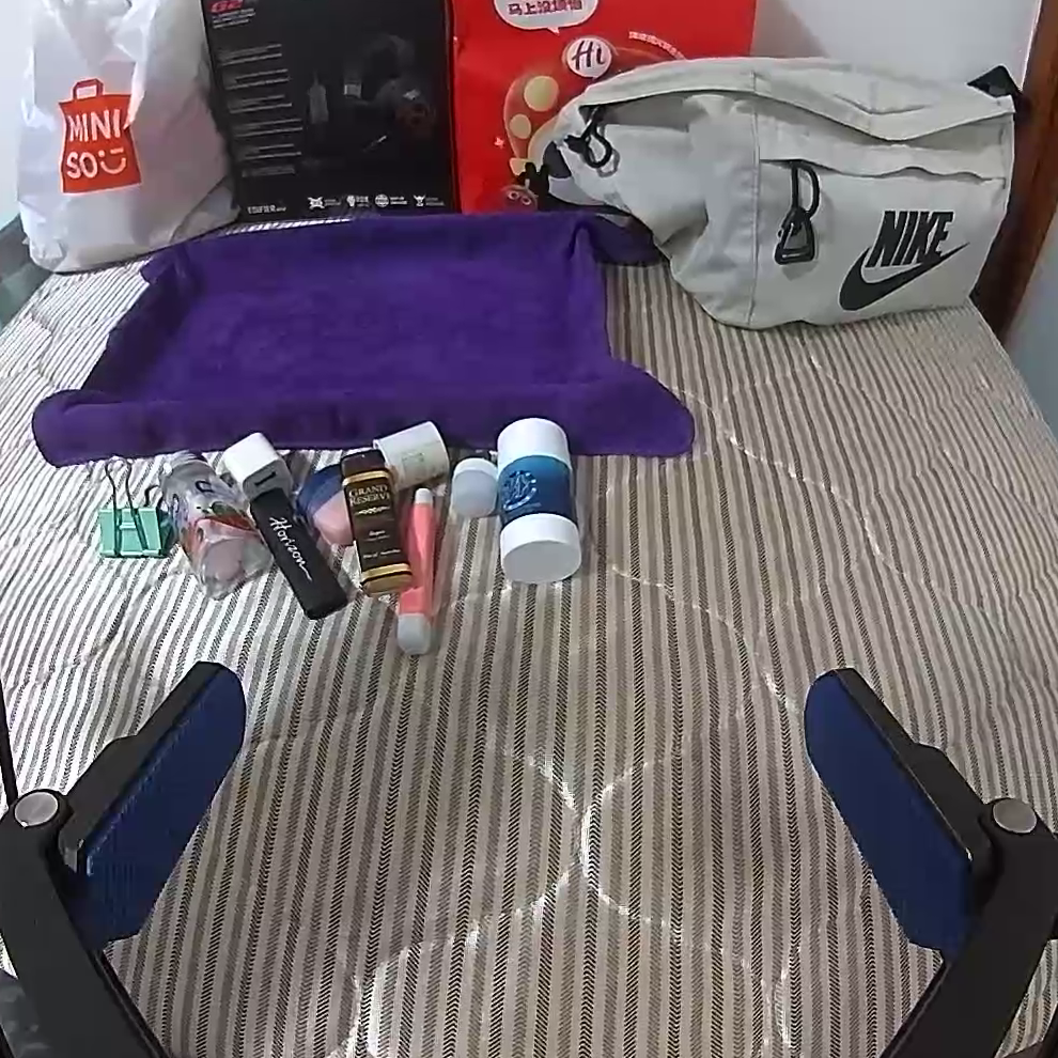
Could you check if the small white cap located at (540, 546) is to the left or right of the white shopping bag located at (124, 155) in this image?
Right.
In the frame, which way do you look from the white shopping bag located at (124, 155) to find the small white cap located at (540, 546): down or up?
Down.
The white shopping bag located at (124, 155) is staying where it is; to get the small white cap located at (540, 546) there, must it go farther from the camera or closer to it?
Farther.
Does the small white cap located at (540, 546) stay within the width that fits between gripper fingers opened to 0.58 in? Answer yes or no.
No.
